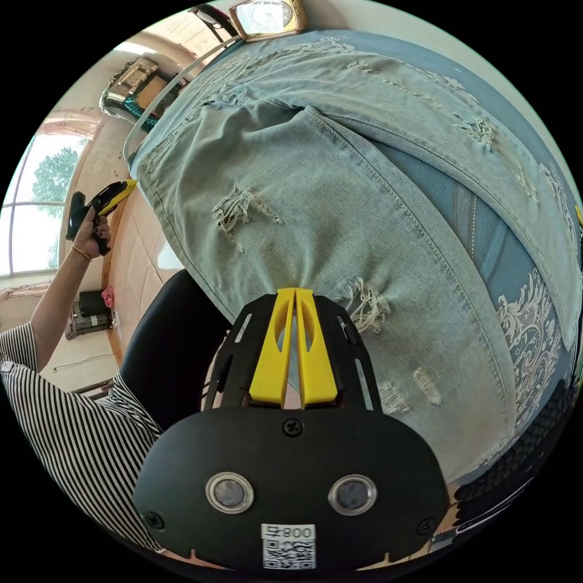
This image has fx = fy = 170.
Is the spot at pixel (266,272) less than 30 cm out from the lens? Answer: yes
Could you estimate how far the spot at pixel (359,316) is from the camera? Answer: about 17.0 cm
Which would the camera see as farther away: the spot at pixel (310,266) or the spot at pixel (328,386)? Answer: the spot at pixel (310,266)
How far off is the spot at pixel (444,336) from whoever took this picture? Answer: about 14.5 cm
